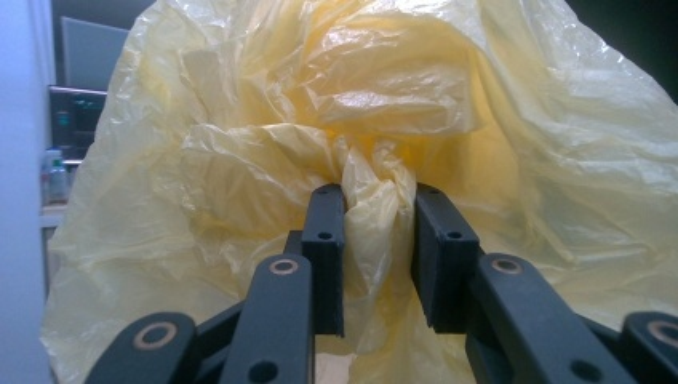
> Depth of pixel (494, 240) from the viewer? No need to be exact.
About 12 centimeters from the camera.
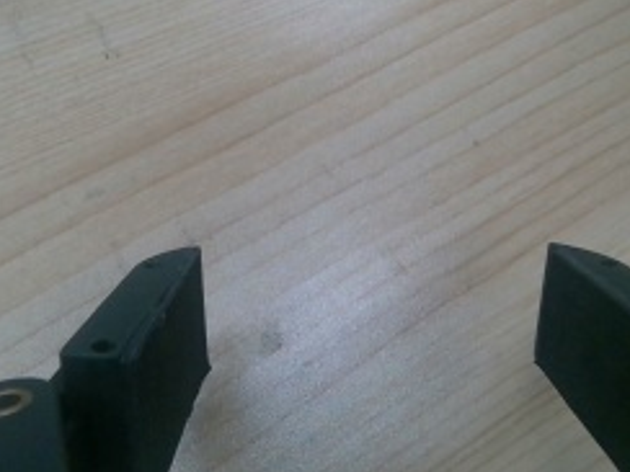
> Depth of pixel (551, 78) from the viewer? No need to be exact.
About 16 centimeters from the camera.
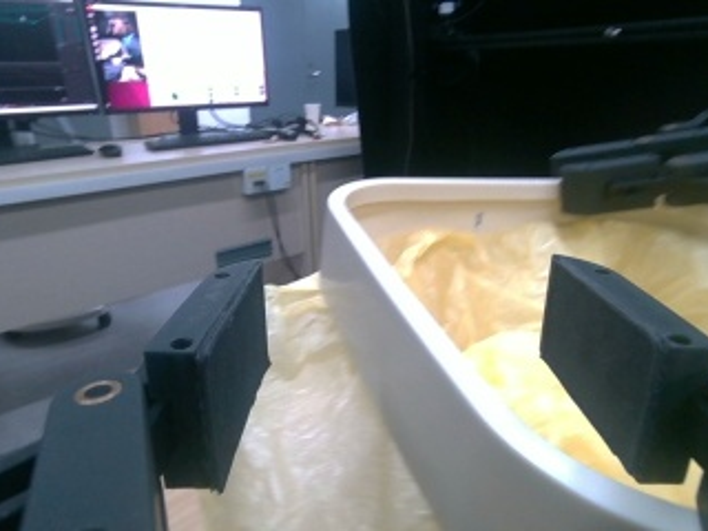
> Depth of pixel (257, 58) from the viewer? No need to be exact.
About 182 centimeters from the camera.
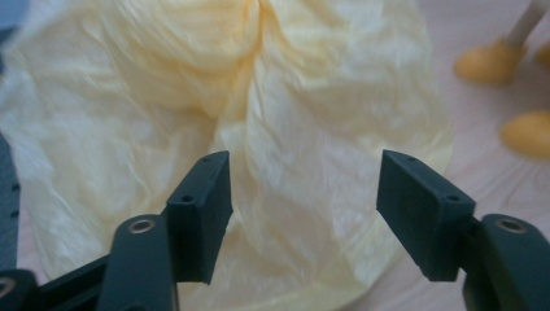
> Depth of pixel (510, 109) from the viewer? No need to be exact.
About 23 centimeters from the camera.
